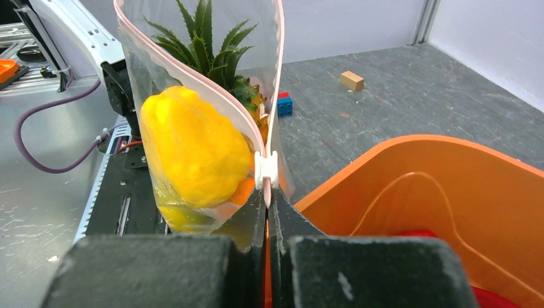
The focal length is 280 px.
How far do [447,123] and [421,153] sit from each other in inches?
13.50

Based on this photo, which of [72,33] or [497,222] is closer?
[497,222]

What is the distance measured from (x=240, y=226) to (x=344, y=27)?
33.10 inches

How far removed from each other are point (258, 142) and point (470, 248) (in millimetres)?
277

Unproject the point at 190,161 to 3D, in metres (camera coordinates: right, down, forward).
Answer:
(-0.054, 0.004, 0.187)

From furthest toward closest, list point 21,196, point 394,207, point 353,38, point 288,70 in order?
point 353,38, point 288,70, point 21,196, point 394,207

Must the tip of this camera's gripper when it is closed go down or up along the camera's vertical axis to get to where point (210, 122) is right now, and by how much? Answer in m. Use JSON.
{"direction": "up", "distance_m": 0.038}

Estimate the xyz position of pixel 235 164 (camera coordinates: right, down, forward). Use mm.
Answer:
(-23, 6, 186)

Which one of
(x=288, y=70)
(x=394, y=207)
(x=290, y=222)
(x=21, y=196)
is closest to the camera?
(x=290, y=222)

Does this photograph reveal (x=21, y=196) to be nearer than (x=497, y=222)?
No

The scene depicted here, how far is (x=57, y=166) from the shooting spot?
489 mm

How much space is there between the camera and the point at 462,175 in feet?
0.811

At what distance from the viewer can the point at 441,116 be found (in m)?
0.539

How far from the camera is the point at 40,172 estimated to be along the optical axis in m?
0.479

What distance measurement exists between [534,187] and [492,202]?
0.111 ft

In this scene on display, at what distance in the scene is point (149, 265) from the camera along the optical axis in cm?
3.2

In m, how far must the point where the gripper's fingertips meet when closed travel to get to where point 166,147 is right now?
0.083

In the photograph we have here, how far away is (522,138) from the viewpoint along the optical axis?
0.483 metres

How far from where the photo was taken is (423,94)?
23.64 inches

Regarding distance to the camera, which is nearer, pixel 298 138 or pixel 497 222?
pixel 497 222

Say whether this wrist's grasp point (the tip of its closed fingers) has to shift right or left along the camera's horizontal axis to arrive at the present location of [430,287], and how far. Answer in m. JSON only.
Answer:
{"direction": "right", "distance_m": 0.019}

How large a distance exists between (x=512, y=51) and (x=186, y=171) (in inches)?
29.64

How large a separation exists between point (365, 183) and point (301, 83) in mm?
463

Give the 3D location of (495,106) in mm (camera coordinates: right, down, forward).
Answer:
(455, -99, 555)

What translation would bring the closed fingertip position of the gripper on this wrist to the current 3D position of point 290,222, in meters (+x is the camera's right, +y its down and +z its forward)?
(0.008, 0.005, -0.061)

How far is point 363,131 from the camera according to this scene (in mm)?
519

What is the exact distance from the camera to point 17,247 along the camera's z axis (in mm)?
373
